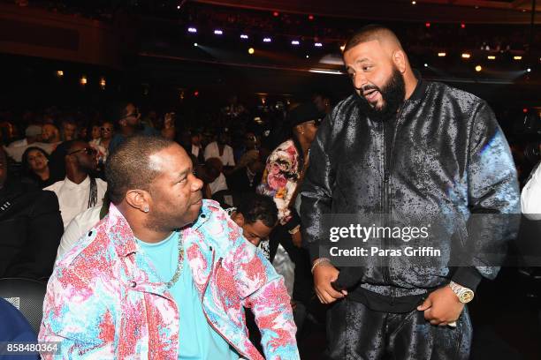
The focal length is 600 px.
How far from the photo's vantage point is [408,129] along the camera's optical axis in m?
2.16

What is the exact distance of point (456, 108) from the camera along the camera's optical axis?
2.11m

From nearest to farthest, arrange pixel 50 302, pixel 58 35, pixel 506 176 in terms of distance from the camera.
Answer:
1. pixel 50 302
2. pixel 506 176
3. pixel 58 35

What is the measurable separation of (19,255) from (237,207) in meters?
1.25

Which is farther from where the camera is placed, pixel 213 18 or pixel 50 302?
pixel 213 18

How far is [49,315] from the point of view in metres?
1.69

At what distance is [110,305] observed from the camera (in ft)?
5.72

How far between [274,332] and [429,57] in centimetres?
1842

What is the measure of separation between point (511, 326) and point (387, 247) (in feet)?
11.1

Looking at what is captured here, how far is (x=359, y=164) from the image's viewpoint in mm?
2221

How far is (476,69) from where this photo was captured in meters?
19.0

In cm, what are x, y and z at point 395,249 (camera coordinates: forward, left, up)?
(215, -45, -25)

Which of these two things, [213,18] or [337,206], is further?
[213,18]

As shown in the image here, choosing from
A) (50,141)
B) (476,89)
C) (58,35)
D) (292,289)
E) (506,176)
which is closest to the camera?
(506,176)

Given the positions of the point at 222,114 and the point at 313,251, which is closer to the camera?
the point at 313,251

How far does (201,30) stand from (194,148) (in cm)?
1132

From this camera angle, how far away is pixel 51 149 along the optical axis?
707cm

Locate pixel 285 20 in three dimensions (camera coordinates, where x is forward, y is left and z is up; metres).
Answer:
(22.38, -0.58, 5.98)

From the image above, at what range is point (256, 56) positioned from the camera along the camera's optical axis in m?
20.2

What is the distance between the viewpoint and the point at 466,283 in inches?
79.4

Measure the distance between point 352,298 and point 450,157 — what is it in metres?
0.63

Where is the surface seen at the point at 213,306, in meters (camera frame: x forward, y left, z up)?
(1.96, 0.19, -0.42)

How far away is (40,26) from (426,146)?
15.9m
